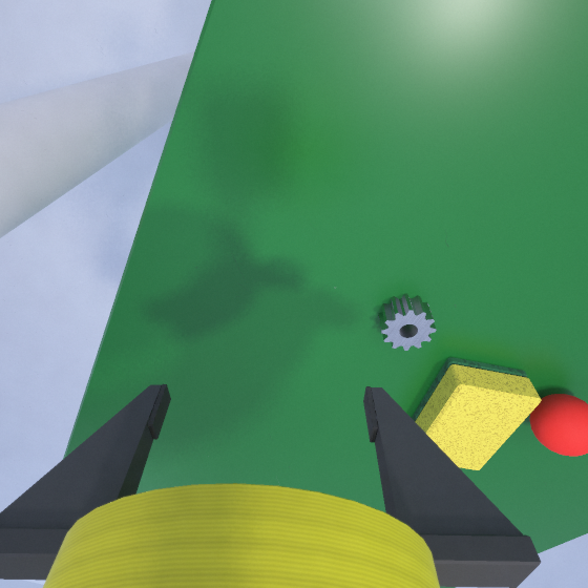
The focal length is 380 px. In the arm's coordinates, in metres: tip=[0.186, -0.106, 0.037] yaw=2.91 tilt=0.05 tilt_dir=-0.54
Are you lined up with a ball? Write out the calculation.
Ball: pixel (562, 424)
Going straight down, the gripper lands at: (289, 234)
Offset right in the image: about 0.189 m
Offset up in the image: about -0.121 m
Image right, in the arm's axes = (cos(yaw), sin(yaw)) = (cos(2.91), sin(2.91)) = (-0.973, 0.230)
Image up, in the arm's axes = (-sin(yaw), cos(yaw)) = (-0.230, -0.973)
Move = offset right * image right + offset up * image up = 0.189 * (-0.973, 0.230) + (-0.121) * (-0.230, -0.973) = (-0.156, 0.161) m
Target = tip + move = (0.186, -0.106) + (-0.156, 0.161) = (0.030, 0.055) m
Distance to move = sqrt((-0.156)^2 + 0.161^2) = 0.224 m
Lined up (within 0.02 m)? 0.224 >= 0.02, so no
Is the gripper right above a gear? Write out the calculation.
Gear: pixel (406, 315)
Going straight down, the gripper lands at: (289, 234)
Offset right in the image: about 0.073 m
Offset up in the image: about -0.043 m
Image right, in the arm's axes = (cos(yaw), sin(yaw)) = (cos(2.91), sin(2.91)) = (-0.973, 0.230)
Image up, in the arm's axes = (-sin(yaw), cos(yaw)) = (-0.230, -0.973)
Move = offset right * image right + offset up * image up = 0.073 * (-0.973, 0.230) + (-0.043) * (-0.230, -0.973) = (-0.061, 0.059) m
Target = tip + move = (0.186, -0.106) + (-0.061, 0.059) = (0.125, -0.047) m
Distance to move = sqrt((-0.061)^2 + 0.059^2) = 0.085 m
Lined up (within 0.02 m)? 0.085 >= 0.02, so no
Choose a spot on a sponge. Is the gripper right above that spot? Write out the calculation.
Sponge: pixel (475, 410)
Going straight down, the gripper lands at: (289, 234)
Offset right in the image: about 0.130 m
Offset up in the image: about -0.115 m
Image right, in the arm's axes = (cos(yaw), sin(yaw)) = (cos(2.91), sin(2.91)) = (-0.973, 0.230)
Image up, in the arm's axes = (-sin(yaw), cos(yaw)) = (-0.230, -0.973)
Move = offset right * image right + offset up * image up = 0.130 * (-0.973, 0.230) + (-0.115) * (-0.230, -0.973) = (-0.100, 0.142) m
Target = tip + move = (0.186, -0.106) + (-0.100, 0.142) = (0.086, 0.036) m
Distance to move = sqrt((-0.100)^2 + 0.142^2) = 0.174 m
Lined up (within 0.02 m)? 0.174 >= 0.02, so no
